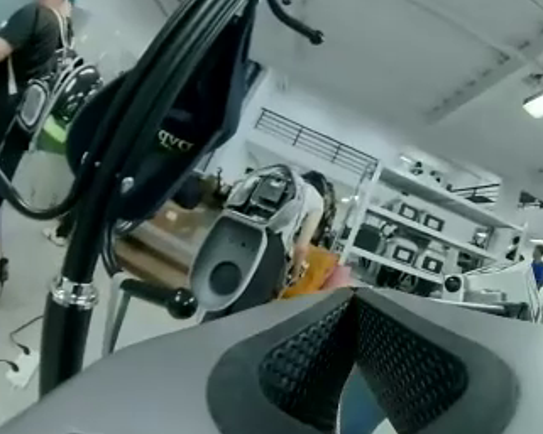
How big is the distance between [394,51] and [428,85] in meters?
0.565

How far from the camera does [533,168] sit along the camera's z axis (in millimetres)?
2282

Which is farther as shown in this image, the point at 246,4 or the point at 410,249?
the point at 410,249

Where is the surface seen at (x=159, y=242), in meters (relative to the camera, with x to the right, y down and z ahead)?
(-1.253, 0.304, 2.991)

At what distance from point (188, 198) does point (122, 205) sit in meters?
3.449

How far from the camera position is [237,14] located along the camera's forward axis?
0.238 meters

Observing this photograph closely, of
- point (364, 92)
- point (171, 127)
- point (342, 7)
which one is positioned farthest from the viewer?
point (364, 92)

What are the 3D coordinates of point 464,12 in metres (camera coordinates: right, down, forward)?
(1.281, -1.429, 1.073)

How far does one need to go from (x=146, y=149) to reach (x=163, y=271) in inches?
102.10

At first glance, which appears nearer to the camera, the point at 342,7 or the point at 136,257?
the point at 342,7

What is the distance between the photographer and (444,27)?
130.7 centimetres

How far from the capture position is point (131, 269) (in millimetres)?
2477

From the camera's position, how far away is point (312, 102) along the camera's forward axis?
790.3cm

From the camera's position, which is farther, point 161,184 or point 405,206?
point 405,206

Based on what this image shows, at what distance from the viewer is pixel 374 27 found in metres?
1.729

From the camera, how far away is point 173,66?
0.222 metres

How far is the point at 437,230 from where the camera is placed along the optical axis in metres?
2.311

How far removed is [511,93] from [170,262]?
3777mm

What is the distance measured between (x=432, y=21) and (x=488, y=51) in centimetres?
54.2

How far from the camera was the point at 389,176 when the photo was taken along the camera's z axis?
2.305 m

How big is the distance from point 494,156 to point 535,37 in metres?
2.207

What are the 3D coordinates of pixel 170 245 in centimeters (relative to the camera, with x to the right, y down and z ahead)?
(-114.7, 34.0, 302.6)

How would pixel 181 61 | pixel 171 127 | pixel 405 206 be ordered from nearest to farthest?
pixel 181 61
pixel 171 127
pixel 405 206
